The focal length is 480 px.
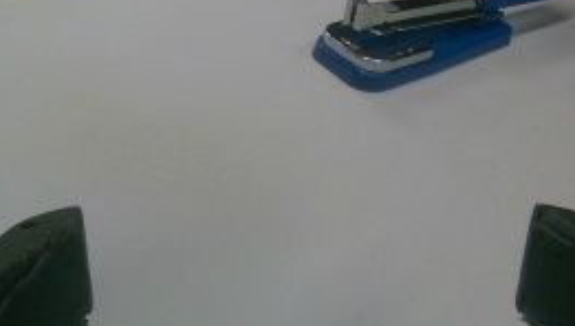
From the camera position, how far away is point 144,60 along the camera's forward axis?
0.910 ft

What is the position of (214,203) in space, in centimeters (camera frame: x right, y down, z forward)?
(-3.0, 1.7, 19.6)

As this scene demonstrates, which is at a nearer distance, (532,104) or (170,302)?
(170,302)

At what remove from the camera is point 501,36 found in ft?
1.057

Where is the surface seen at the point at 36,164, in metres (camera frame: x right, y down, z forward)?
(-0.111, 0.000, 0.203)

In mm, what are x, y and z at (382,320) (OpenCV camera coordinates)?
(32, 54, 163)

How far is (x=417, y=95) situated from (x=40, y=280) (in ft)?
0.782

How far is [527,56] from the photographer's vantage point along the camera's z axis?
1.062 ft

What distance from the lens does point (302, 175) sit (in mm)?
215

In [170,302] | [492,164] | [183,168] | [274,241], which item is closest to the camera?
[170,302]

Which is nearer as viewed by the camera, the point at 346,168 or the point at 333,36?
the point at 346,168

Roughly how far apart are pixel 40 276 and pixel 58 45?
249 millimetres

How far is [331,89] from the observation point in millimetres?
270

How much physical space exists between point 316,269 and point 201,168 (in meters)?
0.071

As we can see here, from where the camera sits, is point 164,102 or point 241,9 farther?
point 241,9

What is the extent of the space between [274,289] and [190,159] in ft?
0.253

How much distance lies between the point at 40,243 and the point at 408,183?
0.172 meters

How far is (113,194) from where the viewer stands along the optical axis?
0.194 metres

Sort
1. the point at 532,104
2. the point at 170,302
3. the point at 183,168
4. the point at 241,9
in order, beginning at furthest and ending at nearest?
the point at 241,9
the point at 532,104
the point at 183,168
the point at 170,302

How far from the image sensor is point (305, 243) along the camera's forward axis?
0.186 metres

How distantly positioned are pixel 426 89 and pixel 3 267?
0.828 feet

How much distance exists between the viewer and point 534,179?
0.229 meters

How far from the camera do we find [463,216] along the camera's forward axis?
0.205 m
